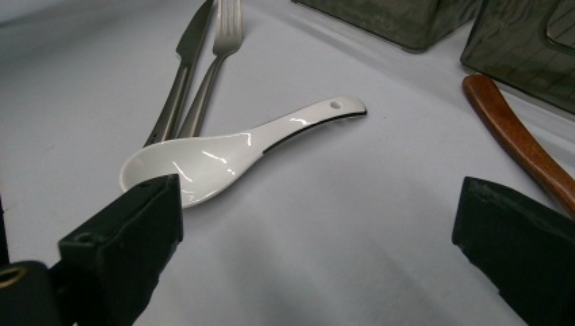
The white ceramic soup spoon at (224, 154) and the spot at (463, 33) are 0.192 metres apart.
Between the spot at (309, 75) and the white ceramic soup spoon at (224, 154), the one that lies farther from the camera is the spot at (309, 75).
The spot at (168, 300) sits 0.121 metres from the camera.
